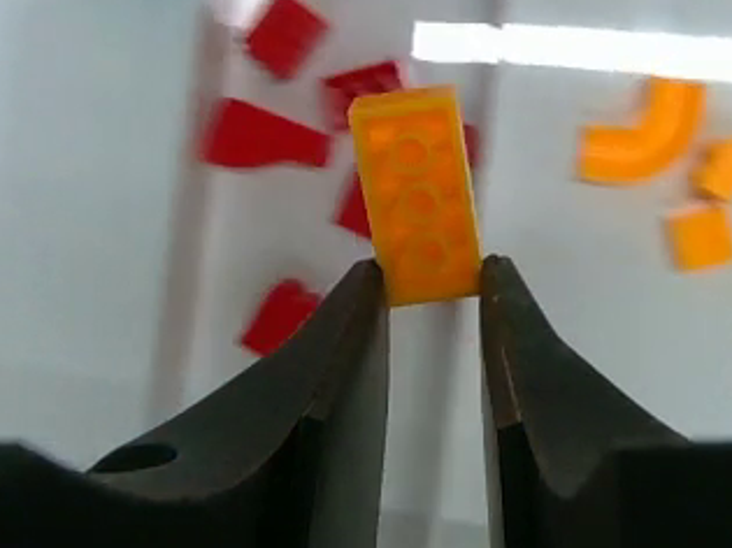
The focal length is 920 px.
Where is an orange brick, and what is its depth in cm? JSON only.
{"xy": [410, 140], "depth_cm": 13.6}
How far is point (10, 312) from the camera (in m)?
0.274
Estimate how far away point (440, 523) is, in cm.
27.0
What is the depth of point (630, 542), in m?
0.036
